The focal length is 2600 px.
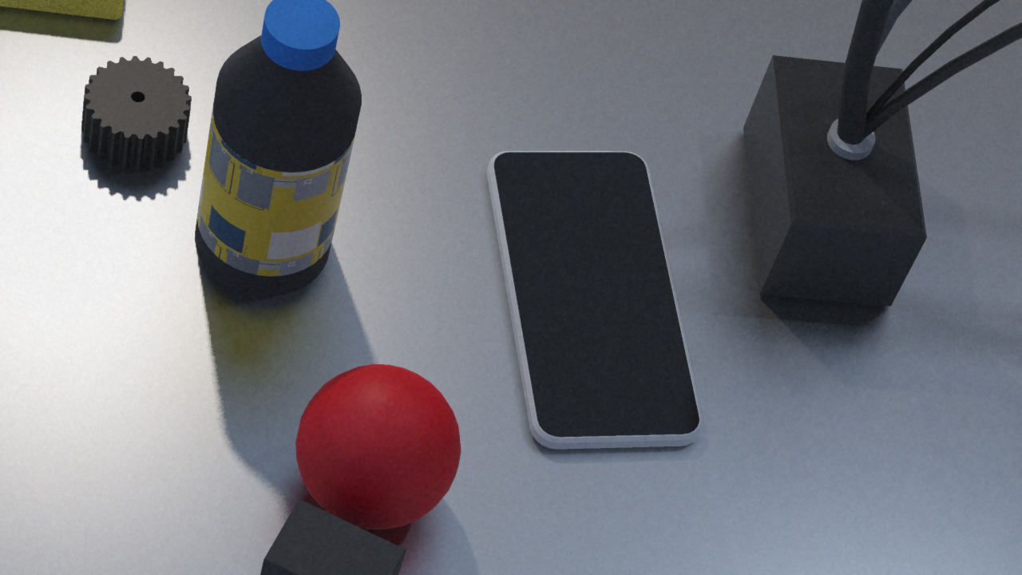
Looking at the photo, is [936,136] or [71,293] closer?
[71,293]

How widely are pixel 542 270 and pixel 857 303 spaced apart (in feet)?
0.48

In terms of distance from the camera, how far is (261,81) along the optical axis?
3.395 ft

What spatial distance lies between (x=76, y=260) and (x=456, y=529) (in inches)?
7.99

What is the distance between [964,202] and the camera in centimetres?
123.0

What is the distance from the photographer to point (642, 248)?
3.831 ft

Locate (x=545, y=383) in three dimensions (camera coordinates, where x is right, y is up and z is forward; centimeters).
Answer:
(1.5, -4.1, 111.5)

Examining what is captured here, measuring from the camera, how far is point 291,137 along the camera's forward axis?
104.1 centimetres

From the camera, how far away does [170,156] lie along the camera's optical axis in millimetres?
1156

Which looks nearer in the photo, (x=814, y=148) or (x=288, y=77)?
(x=288, y=77)

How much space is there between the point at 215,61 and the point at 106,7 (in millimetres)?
55

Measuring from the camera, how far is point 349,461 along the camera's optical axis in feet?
3.35

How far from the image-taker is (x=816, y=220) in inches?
44.57

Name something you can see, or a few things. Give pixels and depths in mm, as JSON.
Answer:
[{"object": "bottle", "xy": [278, 152], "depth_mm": 1045}, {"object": "phone", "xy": [592, 301], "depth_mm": 1145}]

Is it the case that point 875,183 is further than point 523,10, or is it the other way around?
point 523,10

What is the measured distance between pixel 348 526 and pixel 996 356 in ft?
1.10

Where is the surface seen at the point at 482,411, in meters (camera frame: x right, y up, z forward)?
(-0.012, -0.053, 1.111)

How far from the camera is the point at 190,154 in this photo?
116.2cm
